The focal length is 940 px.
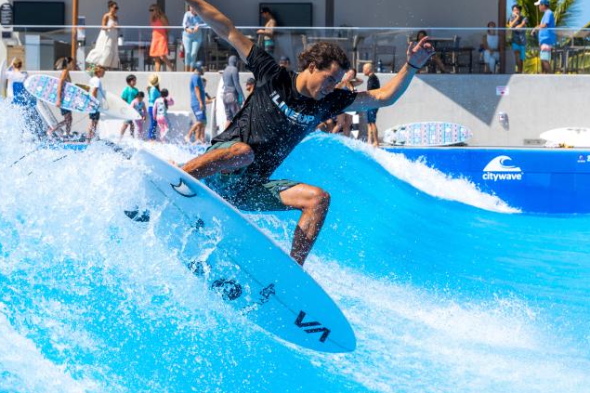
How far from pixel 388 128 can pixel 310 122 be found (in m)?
12.4

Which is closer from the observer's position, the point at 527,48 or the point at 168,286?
the point at 168,286

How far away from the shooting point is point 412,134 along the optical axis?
1683 cm

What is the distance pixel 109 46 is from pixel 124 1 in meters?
5.79

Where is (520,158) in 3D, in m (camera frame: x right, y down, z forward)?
(3.24, -0.55, 13.57)

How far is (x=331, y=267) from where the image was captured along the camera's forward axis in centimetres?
872

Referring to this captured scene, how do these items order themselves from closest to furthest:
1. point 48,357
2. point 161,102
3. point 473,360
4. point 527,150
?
point 48,357, point 473,360, point 527,150, point 161,102

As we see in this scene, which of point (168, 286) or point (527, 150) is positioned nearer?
point (168, 286)

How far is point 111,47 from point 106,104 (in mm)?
1870

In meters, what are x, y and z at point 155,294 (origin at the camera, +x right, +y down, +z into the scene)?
(-0.78, 0.55, 5.25)

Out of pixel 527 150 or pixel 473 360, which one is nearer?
pixel 473 360

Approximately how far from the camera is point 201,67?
1688 centimetres

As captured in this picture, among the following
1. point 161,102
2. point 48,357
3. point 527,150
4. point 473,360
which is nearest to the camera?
point 48,357

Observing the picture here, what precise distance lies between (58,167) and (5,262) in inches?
23.3

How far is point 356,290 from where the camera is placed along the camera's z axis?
26.4 feet

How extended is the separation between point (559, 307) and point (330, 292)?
6.69 ft

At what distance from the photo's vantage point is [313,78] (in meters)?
5.20

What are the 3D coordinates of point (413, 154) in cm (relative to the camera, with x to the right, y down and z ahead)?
(171, -61, 1373)

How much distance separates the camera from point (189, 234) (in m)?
4.96

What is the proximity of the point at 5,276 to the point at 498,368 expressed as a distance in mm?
3100

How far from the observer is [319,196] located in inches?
206

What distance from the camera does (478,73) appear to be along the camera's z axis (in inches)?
706

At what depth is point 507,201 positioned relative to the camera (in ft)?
44.3
